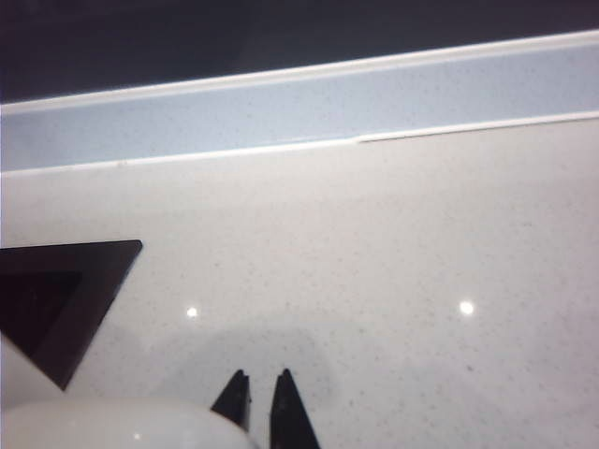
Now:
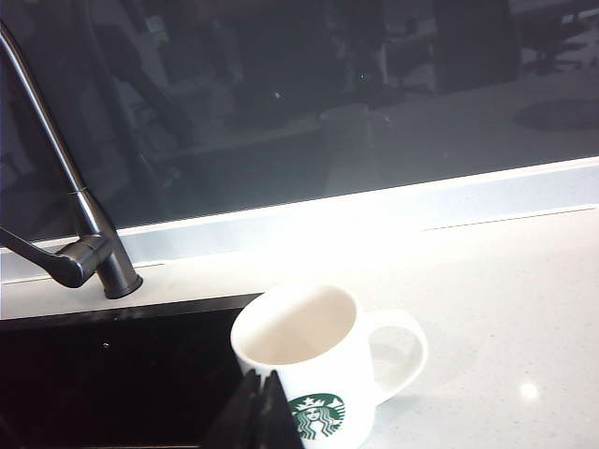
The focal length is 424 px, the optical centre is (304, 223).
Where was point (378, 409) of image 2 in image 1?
out of view
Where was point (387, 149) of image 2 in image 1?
out of view
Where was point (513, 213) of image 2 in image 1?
[509, 118]
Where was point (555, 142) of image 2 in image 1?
out of view
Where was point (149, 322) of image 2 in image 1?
out of view
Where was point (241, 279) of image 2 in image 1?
[51, 215]
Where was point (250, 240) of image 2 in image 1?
[82, 148]
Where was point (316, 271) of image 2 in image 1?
[178, 207]
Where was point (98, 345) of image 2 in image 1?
out of view
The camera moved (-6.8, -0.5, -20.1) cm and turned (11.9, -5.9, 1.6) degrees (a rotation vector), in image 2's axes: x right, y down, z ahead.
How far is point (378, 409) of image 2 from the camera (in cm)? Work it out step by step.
In image 1: out of view, so can't triangulate
Depth ~ 30.6 cm
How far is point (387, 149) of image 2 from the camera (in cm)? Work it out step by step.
In image 1: out of view, so can't triangulate
Depth ~ 49.5 cm
